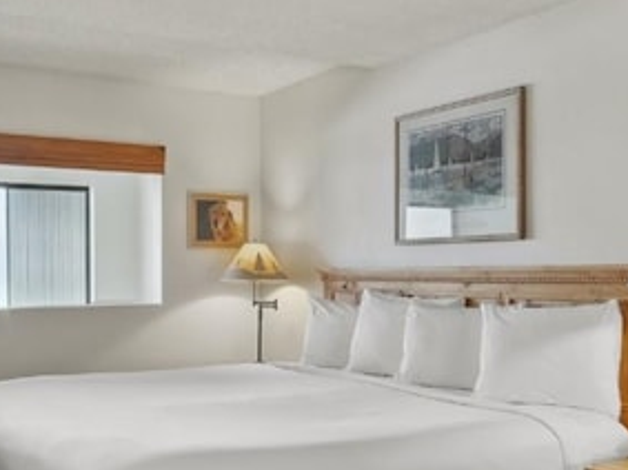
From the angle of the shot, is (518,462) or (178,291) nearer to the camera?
(518,462)

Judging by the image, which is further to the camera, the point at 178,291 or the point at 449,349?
the point at 178,291

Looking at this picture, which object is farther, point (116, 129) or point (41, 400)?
point (116, 129)

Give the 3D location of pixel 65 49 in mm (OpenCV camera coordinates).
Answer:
(-1416, -1050, 4377)

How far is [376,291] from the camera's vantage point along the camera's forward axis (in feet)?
15.0

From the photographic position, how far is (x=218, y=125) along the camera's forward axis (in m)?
5.57

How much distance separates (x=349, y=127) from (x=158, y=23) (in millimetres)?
1529

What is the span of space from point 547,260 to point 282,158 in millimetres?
2300

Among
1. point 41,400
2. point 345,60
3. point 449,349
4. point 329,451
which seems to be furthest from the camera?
point 345,60

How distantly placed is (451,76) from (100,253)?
2655 millimetres

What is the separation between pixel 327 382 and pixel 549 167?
1.44m

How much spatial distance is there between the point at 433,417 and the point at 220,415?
782mm

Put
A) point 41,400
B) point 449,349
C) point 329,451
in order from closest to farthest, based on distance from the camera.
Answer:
point 329,451 → point 41,400 → point 449,349

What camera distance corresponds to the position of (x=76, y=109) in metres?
4.94

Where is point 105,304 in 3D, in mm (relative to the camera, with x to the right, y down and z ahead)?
(-1388, 465, 5064)

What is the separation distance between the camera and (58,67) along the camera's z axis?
4.78 metres

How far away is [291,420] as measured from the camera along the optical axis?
2.85 metres

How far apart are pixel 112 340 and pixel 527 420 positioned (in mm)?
2955

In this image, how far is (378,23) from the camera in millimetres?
3917

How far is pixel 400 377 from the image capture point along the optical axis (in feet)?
12.8

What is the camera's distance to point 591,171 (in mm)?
3563

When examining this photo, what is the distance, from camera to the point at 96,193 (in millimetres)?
5375

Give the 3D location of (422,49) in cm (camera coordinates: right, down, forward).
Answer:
(57, -100, 442)
